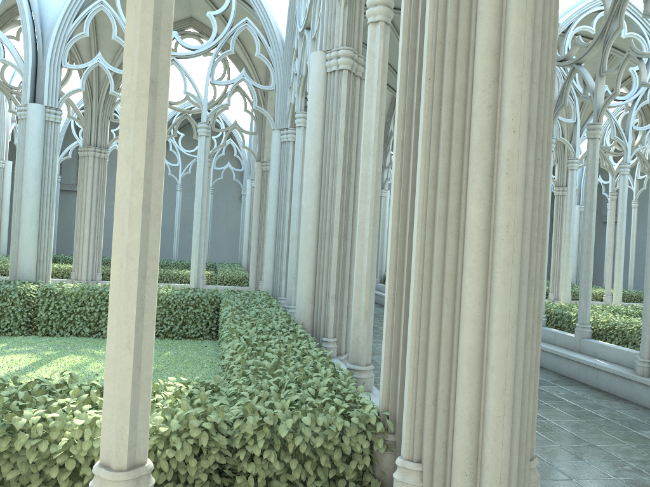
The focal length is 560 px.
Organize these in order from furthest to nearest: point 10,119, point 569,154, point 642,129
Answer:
point 10,119, point 569,154, point 642,129

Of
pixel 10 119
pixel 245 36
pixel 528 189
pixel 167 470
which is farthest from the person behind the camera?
pixel 10 119

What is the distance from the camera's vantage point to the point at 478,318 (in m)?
2.60

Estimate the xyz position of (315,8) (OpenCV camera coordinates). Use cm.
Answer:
(-14, -340, 813)

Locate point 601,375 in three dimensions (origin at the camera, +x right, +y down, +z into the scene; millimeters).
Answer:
(3970, 1892, 8084)

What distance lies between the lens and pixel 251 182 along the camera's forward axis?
65.8 ft

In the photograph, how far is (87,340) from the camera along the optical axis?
30.0 ft

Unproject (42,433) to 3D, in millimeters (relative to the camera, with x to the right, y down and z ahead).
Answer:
(-1403, 945, 2799)

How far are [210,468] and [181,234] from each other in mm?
25377

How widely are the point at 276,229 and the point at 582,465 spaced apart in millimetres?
7145

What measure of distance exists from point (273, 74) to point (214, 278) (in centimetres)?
666

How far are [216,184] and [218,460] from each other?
84.2ft

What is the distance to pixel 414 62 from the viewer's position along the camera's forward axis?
3.15m

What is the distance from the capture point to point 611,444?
18.5ft

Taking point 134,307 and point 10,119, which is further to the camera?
point 10,119

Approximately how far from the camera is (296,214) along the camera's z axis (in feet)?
31.0

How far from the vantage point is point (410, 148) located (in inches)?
124

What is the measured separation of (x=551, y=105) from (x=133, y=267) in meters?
2.19

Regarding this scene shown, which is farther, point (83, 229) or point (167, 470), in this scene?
point (83, 229)

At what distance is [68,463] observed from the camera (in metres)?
2.77

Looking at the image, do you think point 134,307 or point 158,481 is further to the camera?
point 158,481

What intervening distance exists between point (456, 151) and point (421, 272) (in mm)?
606

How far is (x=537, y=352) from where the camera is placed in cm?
287
